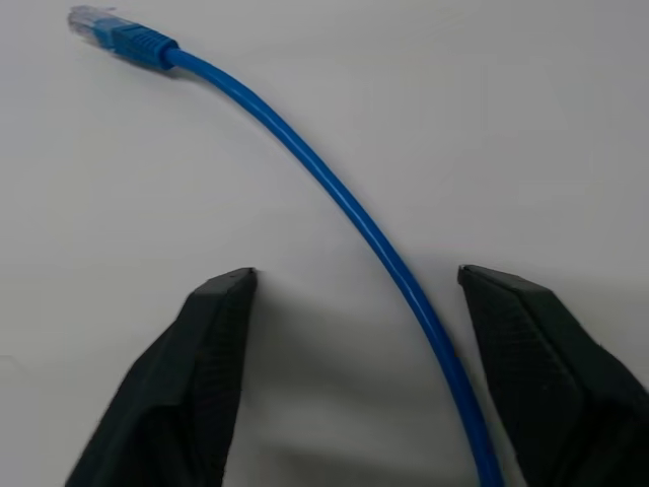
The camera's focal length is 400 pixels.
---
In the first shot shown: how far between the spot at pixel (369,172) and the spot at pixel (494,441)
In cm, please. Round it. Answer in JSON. {"answer_cm": 7}
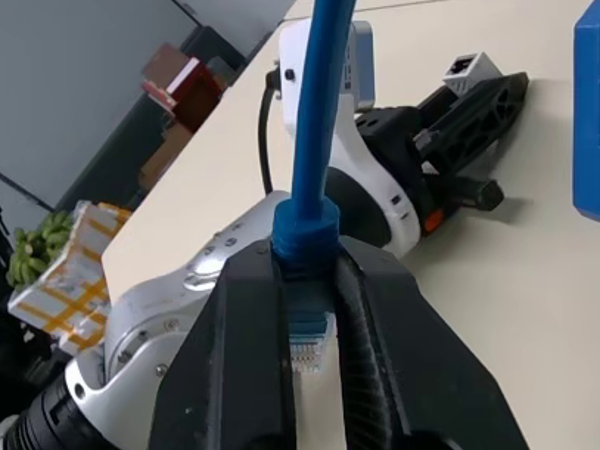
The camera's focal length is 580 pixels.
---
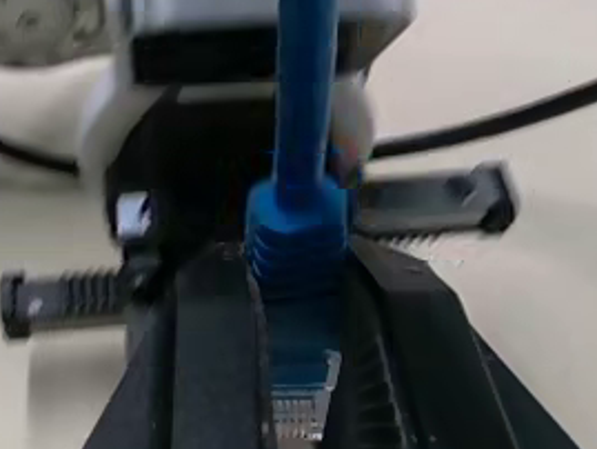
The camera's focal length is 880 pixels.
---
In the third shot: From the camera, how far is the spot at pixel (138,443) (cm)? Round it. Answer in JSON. {"answer_cm": 7}
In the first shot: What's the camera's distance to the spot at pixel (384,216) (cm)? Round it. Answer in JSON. {"answer_cm": 11}
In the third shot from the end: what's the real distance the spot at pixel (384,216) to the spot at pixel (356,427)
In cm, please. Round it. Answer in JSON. {"answer_cm": 5}
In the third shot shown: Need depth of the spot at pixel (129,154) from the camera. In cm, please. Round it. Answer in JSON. {"answer_cm": 16}
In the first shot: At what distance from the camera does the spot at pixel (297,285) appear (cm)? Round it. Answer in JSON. {"answer_cm": 10}
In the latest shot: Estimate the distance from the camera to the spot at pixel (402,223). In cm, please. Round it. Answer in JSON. {"answer_cm": 17}
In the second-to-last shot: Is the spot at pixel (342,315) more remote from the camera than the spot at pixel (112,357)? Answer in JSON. {"answer": false}
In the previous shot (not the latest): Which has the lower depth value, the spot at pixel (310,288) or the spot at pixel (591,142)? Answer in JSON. {"answer": "spot at pixel (310,288)"}
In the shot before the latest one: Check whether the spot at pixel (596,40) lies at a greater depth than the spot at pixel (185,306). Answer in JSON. {"answer": false}
